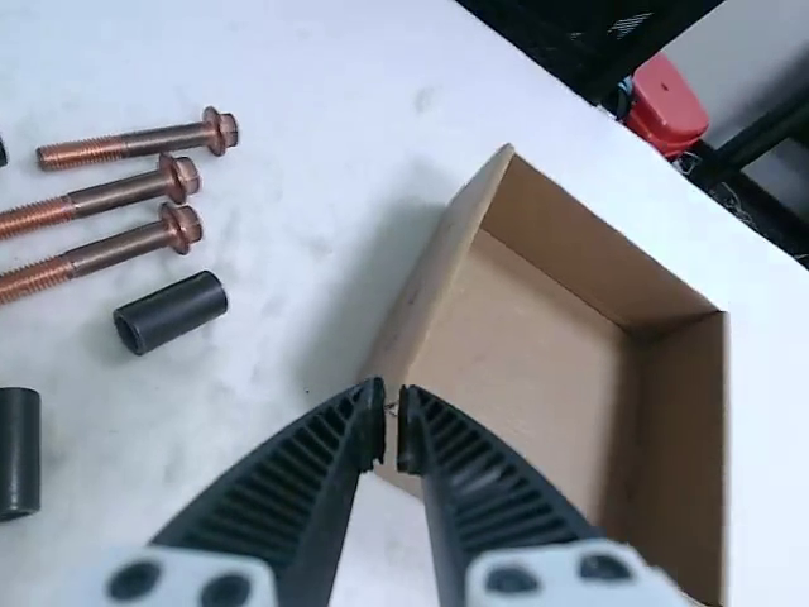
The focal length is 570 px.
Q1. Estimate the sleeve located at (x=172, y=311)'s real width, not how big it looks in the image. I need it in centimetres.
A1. 1.9 centimetres

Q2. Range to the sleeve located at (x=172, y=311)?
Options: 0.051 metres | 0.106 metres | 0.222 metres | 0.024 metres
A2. 0.222 metres

